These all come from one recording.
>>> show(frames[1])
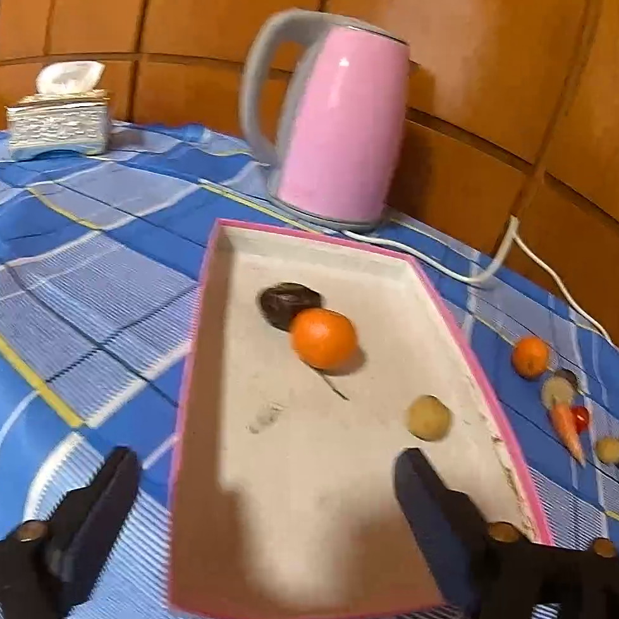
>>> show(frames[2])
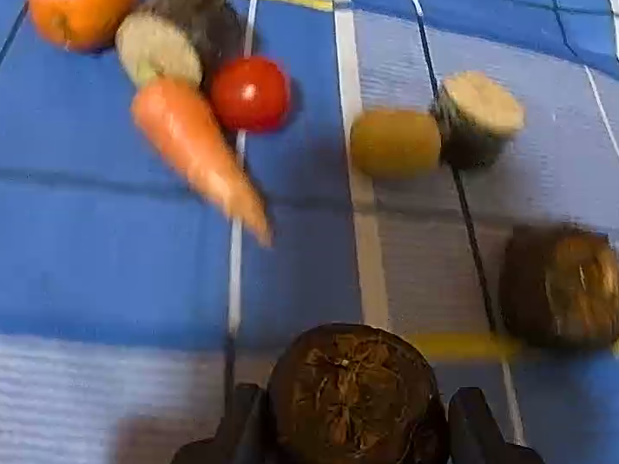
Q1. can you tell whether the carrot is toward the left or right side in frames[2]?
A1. Left.

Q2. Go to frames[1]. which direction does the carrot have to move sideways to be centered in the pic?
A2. Left.

